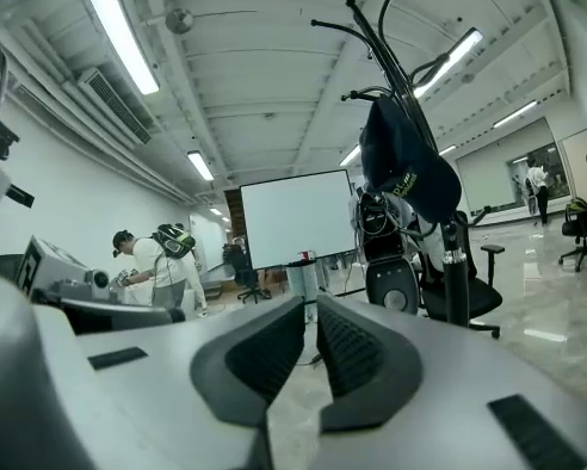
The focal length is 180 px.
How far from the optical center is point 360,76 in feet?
5.620

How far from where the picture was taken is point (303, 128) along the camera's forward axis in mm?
2881

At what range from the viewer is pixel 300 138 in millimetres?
3225

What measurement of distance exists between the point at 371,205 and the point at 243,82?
2045mm

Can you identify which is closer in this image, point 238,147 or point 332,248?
point 332,248

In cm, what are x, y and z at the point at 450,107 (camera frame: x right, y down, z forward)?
(307.2, -238.7, 223.3)

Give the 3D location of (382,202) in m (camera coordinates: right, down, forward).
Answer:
(0.595, -0.210, 1.107)

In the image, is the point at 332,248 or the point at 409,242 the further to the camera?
the point at 332,248

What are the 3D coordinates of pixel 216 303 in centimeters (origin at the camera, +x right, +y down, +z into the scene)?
(-163.0, 148.1, 367.0)

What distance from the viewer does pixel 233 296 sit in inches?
155.84

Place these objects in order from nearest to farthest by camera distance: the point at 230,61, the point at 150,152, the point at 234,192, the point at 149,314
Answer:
1. the point at 149,314
2. the point at 230,61
3. the point at 150,152
4. the point at 234,192

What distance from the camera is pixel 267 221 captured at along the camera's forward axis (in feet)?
6.215

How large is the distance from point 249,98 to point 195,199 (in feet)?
11.119

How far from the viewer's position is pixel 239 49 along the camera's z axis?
120.2 cm

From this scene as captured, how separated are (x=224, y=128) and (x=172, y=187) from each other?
192.2 centimetres

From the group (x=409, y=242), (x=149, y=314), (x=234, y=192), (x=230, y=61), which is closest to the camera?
(x=149, y=314)

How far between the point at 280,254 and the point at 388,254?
43.02 inches

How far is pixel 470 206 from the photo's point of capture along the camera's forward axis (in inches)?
149.36

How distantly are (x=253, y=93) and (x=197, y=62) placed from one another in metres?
0.814

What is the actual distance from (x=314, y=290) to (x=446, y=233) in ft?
6.535

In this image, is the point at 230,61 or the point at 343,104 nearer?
the point at 230,61

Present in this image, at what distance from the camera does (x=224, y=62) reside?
132.8cm

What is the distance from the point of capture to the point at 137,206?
9.156ft
